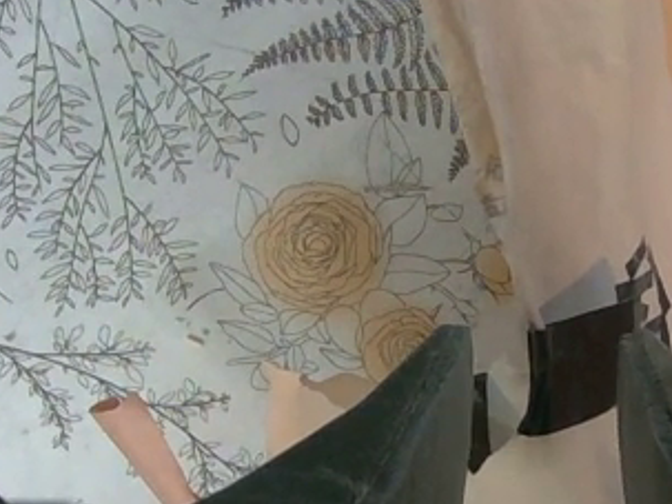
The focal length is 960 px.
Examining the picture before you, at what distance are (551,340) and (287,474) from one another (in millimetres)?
76

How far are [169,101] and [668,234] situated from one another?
0.157 meters

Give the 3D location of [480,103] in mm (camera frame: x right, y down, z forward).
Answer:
(24, -24, 157)

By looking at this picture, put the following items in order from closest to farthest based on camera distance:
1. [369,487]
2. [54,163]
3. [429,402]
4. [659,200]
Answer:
[369,487], [429,402], [659,200], [54,163]

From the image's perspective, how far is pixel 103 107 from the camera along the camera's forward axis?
0.947 ft

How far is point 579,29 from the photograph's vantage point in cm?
16.1

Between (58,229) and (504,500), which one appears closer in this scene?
(504,500)

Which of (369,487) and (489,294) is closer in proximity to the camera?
(369,487)

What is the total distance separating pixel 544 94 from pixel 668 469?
0.087 m

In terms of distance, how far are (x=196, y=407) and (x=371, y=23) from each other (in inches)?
4.91

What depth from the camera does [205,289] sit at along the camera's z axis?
0.296m

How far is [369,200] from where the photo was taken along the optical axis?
0.966 feet

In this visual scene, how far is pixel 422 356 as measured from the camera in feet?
0.422

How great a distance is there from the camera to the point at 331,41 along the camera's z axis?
11.37 inches

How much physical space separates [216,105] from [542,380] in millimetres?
163

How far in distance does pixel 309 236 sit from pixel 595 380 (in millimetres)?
147

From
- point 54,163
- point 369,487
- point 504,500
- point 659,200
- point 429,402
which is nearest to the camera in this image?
point 369,487

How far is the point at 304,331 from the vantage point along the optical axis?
0.298 m

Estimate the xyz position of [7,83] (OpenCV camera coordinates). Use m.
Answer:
(-0.088, -0.047, 0.287)

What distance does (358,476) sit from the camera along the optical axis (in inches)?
3.52

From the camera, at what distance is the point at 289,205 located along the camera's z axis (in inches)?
11.57

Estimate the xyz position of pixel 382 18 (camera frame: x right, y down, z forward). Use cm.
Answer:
(1.4, -6.9, 28.9)

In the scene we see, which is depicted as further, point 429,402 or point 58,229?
point 58,229
